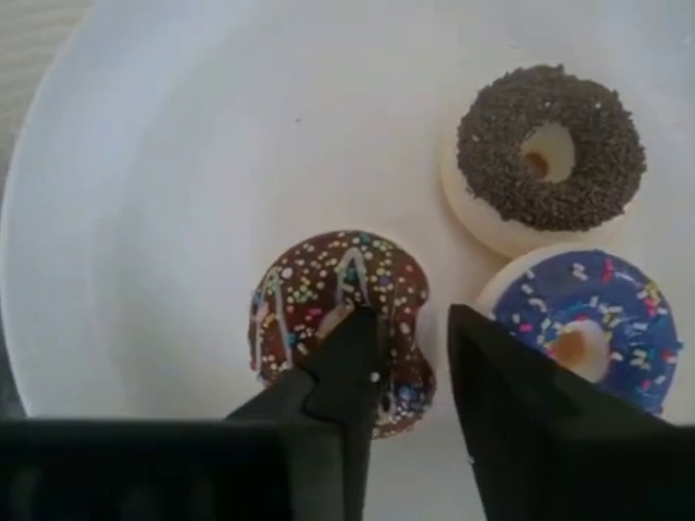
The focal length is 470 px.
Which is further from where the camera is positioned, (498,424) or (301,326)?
(301,326)

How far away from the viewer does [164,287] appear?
0.386ft

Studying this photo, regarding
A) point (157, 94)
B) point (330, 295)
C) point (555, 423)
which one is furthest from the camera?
point (157, 94)

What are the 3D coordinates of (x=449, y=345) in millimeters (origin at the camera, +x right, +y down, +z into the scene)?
(23, 19, 102)

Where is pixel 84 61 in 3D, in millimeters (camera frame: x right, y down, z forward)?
(-61, -47, 111)

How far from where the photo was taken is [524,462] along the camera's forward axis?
6.8 cm

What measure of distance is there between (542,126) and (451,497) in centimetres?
9.0

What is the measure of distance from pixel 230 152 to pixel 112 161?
0.094 feet

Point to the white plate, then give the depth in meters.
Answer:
(162,172), 0.122 meters

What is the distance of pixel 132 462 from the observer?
0.113 ft

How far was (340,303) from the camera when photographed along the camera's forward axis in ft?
0.32

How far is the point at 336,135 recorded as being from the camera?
129mm

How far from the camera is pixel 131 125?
0.387 feet

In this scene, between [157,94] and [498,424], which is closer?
[498,424]

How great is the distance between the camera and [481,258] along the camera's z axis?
12.3 cm

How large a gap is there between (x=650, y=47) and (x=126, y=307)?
0.15 meters

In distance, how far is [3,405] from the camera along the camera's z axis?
0.366 feet

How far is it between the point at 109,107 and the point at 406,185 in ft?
0.25
